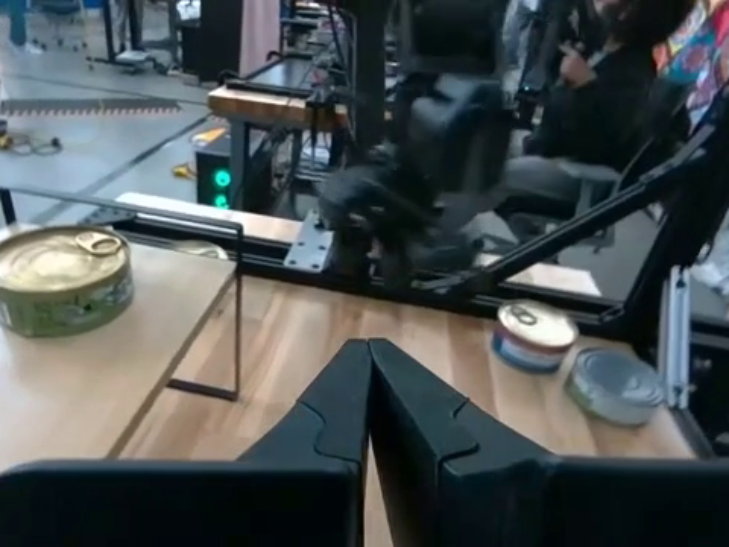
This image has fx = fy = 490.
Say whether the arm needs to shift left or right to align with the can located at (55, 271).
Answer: Going by the photo, left.
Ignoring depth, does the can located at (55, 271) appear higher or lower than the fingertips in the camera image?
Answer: In the camera image, the can located at (55, 271) appears higher than the fingertips.
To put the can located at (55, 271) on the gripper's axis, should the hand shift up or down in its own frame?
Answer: The gripper should go down.
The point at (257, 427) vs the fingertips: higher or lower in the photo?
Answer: The point at (257, 427) is lower in the photo.
